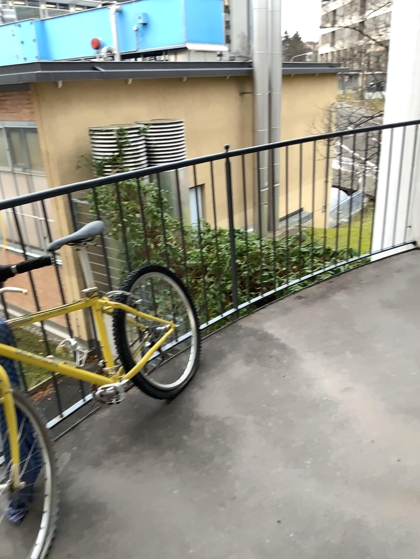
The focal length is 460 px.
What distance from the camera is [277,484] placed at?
168cm

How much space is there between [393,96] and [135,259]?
3.10 m

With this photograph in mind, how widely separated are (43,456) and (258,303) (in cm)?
174

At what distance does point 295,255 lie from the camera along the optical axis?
3.25m

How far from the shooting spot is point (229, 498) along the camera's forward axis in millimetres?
1643

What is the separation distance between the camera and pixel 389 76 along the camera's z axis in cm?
407

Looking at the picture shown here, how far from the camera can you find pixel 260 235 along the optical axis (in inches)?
117

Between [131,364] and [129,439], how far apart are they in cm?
31

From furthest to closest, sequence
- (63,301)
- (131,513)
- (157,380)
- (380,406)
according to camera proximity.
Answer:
1. (157,380)
2. (380,406)
3. (63,301)
4. (131,513)

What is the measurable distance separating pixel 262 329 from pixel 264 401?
26.4 inches

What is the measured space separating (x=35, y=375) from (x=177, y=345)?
0.91 m

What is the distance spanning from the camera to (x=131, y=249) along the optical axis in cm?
224

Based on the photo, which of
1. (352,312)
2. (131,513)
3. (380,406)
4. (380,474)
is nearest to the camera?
(131,513)

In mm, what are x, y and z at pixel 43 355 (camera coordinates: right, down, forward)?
(-585, 293, 1645)

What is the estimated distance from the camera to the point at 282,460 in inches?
70.5

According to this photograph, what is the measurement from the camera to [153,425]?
2006 millimetres

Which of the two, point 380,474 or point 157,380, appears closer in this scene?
point 380,474

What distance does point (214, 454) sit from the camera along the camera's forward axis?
184 cm

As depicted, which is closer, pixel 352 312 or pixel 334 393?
pixel 334 393

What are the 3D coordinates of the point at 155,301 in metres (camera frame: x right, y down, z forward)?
(-0.27, 0.14, 2.31)

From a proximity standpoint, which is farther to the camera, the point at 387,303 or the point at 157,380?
the point at 387,303

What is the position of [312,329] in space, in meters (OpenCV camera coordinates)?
(0.61, 0.33, 2.72)

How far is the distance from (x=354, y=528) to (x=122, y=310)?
1.21 metres
